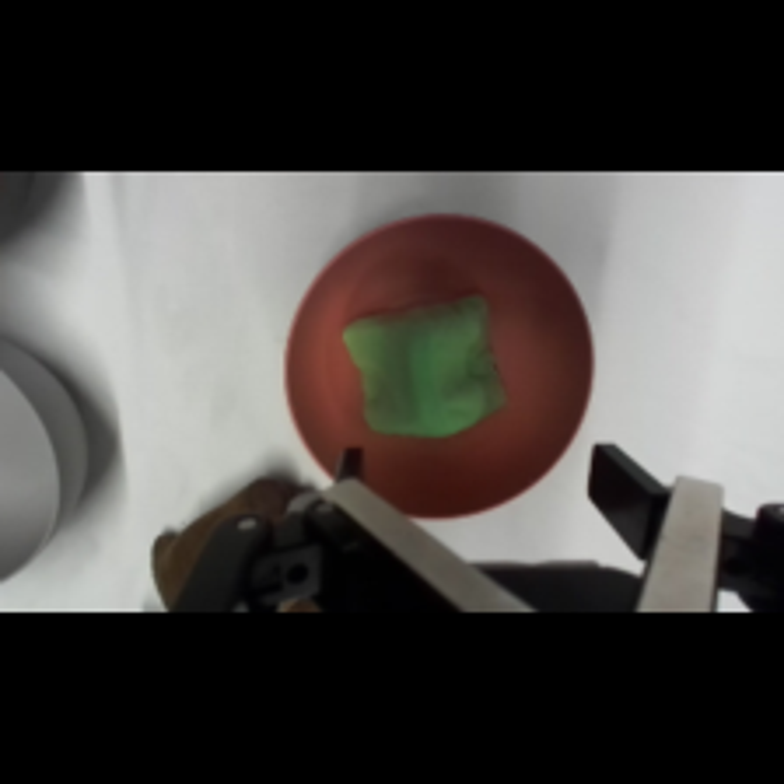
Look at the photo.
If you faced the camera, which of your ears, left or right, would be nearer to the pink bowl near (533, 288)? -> Left
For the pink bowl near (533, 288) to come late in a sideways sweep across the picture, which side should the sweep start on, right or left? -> Left
